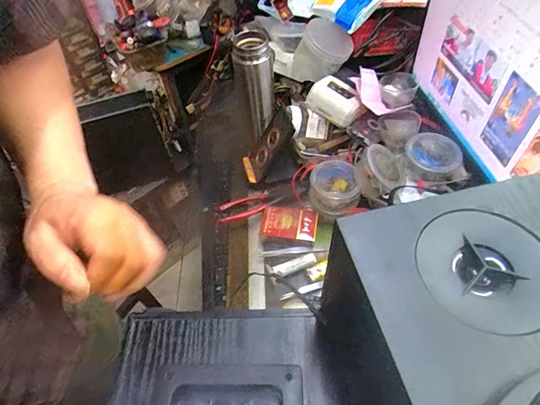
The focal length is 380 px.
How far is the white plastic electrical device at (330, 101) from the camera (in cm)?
60.2
